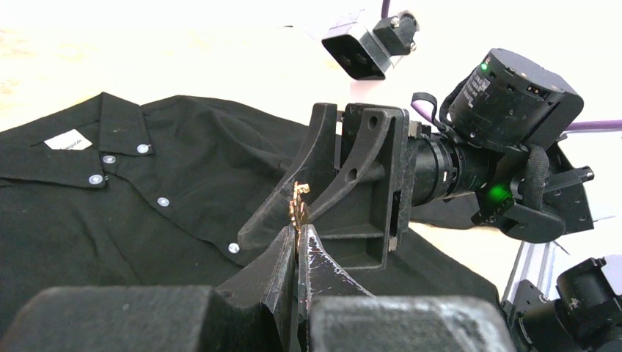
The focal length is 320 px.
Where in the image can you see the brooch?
(298, 201)

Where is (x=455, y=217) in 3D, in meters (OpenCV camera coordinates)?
(0.244, 0.067, 0.549)

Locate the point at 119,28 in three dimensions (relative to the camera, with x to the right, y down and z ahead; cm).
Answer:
(-31.3, -24.1, 49.7)

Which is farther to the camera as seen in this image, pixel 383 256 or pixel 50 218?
pixel 50 218

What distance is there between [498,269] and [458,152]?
1.248 ft

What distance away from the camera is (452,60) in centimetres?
63.1

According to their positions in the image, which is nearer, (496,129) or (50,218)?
(496,129)

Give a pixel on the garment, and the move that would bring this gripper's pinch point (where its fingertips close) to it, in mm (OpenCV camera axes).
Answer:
(147, 176), offset (-175, -28, 193)

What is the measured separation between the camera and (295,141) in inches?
19.27

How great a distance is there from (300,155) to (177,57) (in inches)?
15.43

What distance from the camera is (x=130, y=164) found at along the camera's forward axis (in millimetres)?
342

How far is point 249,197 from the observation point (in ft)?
1.27

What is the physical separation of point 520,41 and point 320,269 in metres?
0.65

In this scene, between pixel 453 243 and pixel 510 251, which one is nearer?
pixel 453 243

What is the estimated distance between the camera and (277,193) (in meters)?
0.22

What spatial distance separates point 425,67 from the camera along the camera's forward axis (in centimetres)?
66.9

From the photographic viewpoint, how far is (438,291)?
1.384ft

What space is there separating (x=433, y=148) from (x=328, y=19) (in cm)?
67.1

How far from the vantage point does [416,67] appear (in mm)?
680
